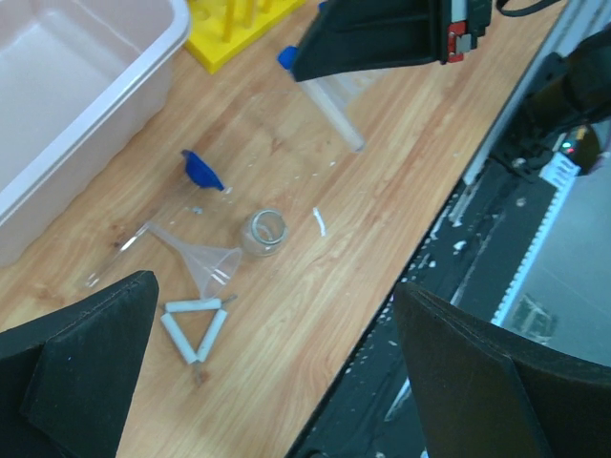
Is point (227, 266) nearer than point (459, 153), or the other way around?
point (227, 266)

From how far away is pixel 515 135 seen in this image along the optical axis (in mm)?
555

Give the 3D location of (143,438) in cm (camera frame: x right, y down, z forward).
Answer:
(-15.5, 20.1, 38.0)

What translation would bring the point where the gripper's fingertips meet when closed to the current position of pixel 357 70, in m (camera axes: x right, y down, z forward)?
(0.042, -0.113, 0.096)

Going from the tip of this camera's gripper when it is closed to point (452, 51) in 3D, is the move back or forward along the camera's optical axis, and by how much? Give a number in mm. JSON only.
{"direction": "forward", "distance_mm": 66}

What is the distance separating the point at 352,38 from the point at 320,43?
18 millimetres

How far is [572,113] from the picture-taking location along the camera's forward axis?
1.670 feet

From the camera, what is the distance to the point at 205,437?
0.40m

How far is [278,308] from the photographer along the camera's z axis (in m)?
0.44

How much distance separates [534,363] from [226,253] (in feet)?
1.13

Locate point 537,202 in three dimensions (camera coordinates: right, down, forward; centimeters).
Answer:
(29.5, -3.3, 54.8)

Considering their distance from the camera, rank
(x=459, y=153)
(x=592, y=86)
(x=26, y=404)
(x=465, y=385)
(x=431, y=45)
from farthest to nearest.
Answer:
(x=459, y=153)
(x=592, y=86)
(x=431, y=45)
(x=465, y=385)
(x=26, y=404)

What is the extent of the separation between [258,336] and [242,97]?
269mm

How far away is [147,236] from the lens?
1.367 feet

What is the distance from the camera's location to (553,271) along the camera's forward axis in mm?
535

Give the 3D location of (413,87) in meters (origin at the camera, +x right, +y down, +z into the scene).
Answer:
(0.137, -0.181, 0.538)

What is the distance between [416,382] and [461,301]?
1.311 feet

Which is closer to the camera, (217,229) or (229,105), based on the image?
(217,229)

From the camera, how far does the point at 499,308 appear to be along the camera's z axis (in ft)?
1.65

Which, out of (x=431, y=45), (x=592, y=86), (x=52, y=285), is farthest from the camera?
(x=592, y=86)

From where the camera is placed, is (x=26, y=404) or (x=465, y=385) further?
(x=465, y=385)

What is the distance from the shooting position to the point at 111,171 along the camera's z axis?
1.375 feet

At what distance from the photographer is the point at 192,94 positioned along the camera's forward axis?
1.504ft

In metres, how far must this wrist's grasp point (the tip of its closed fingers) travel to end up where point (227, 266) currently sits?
0.28

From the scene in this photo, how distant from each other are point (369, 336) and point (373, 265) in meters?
0.08

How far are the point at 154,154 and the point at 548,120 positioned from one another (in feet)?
1.58

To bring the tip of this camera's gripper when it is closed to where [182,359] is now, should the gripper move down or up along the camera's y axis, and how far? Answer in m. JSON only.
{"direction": "down", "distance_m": 0.111}
